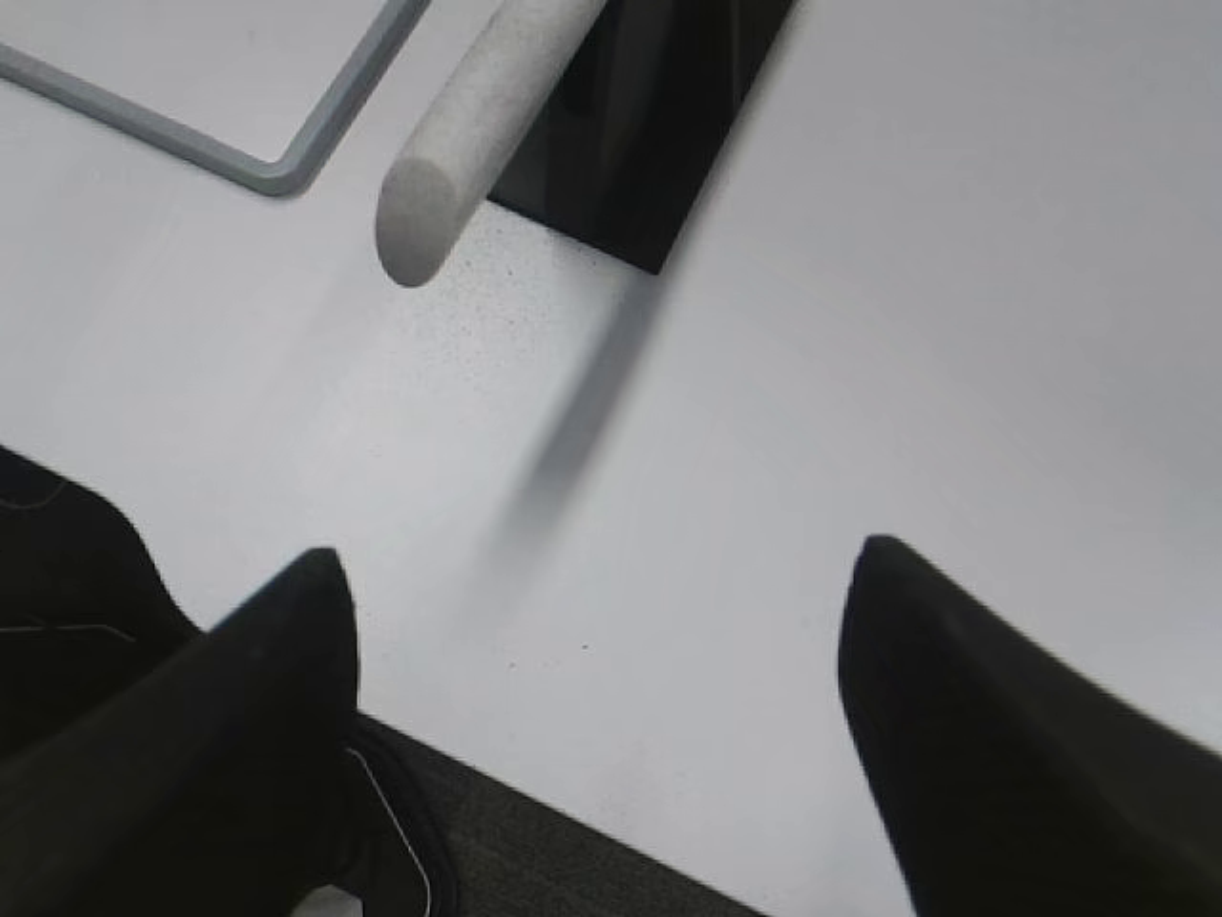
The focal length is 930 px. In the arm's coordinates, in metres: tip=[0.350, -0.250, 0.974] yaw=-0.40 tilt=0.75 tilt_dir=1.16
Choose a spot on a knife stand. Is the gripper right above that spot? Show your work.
Knife stand: pixel (659, 117)
Where the gripper would land: (594, 692)
Error right in the image ~ 0.027 m
Error up in the image ~ 0.212 m
Image right, in the arm's axes = (cos(yaw), sin(yaw)) = (cos(-0.40), sin(-0.40)) = (0.921, -0.389)
Image up, in the arm's axes = (-sin(yaw), cos(yaw)) = (0.389, 0.921)
Move = error right * image right + error up * image up = 0.027 * (0.921, -0.389) + 0.212 * (0.389, 0.921) = (0.107, 0.185) m
Goal = tip + move = (0.350, -0.250) + (0.107, 0.185) = (0.457, -0.065) m
Distance to move = sqrt(0.107**2 + 0.185**2) = 0.214 m
Lined up (within 0.02 m)? 0.214 >= 0.02, so no
